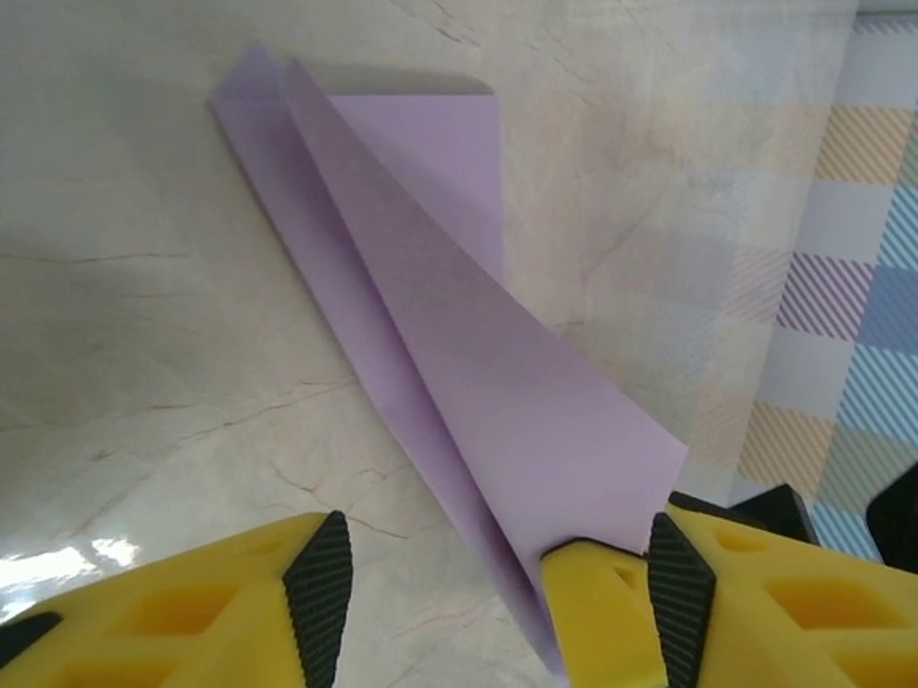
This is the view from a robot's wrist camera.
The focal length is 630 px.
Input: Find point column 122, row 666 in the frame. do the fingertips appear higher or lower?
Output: The fingertips are higher in the frame.
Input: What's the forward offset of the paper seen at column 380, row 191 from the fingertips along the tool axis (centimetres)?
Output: Around 5.0 cm forward.
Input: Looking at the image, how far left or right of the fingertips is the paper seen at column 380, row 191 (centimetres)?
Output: Around 2.2 cm left.
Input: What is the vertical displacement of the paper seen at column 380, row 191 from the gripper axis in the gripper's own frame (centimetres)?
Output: Move 4.0 cm up.
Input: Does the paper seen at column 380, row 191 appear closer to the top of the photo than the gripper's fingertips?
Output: Yes.
